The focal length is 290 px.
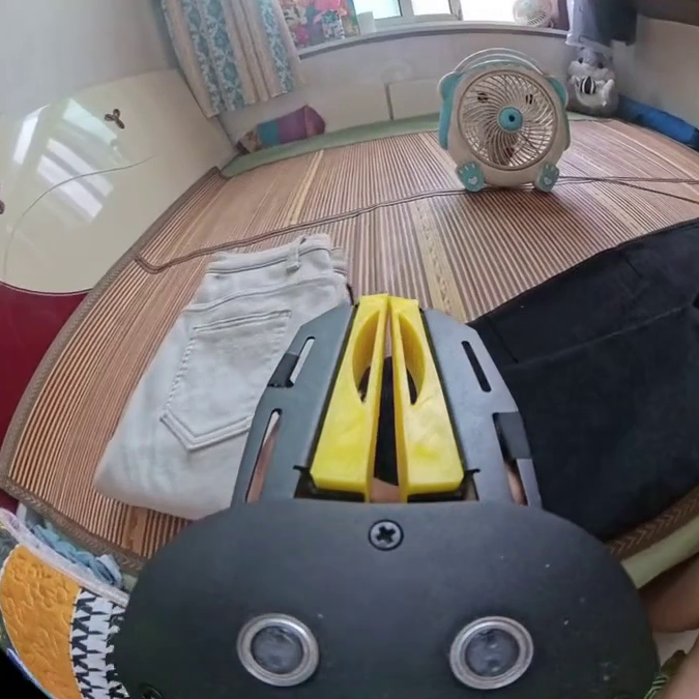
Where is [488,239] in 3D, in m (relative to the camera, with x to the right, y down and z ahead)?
(0.249, -0.197, 0.465)

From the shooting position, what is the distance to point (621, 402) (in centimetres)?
23.3

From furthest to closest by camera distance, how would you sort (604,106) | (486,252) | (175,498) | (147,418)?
1. (604,106)
2. (486,252)
3. (147,418)
4. (175,498)

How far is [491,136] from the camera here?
1.571ft

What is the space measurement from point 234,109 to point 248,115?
0.319 ft

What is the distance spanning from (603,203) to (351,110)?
1.380 meters

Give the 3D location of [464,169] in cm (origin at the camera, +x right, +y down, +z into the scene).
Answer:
(24.9, -40.1, 53.9)

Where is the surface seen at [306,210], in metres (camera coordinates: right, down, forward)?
(-0.129, -0.378, 0.752)

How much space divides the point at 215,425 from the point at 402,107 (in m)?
1.696

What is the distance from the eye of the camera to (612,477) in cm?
21.0

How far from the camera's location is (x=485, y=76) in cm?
40.1

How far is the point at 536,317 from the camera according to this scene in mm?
339

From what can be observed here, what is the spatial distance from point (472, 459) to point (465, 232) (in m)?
0.527

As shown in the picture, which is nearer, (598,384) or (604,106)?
(598,384)

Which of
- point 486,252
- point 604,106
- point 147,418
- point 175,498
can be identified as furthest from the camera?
point 604,106

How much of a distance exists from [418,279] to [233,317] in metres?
0.285

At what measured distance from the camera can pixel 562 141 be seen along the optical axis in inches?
16.99

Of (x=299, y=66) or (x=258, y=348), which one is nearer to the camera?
(x=258, y=348)

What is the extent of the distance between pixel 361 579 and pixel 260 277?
39.1 centimetres

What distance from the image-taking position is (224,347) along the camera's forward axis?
13.11 inches

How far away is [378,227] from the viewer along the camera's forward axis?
58.0 cm

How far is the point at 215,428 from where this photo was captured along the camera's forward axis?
0.266m

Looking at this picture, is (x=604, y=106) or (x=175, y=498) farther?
(x=604, y=106)
